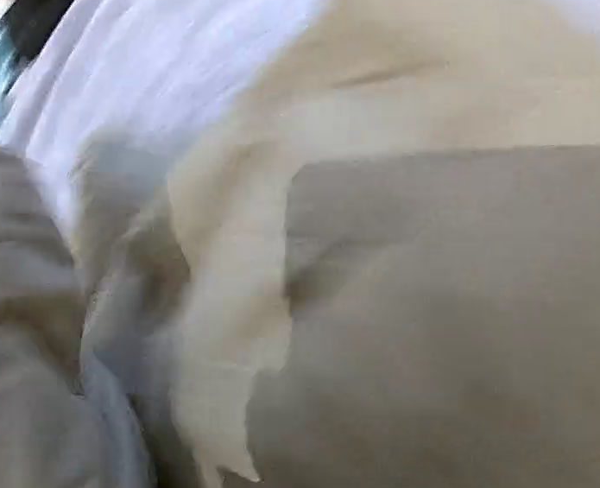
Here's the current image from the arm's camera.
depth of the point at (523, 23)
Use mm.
142 millimetres
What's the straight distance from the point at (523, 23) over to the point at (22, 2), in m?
0.666 metres
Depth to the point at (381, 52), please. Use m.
0.160 metres
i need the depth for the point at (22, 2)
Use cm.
58.8 centimetres
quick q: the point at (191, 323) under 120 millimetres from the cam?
nope
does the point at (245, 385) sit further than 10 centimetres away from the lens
yep
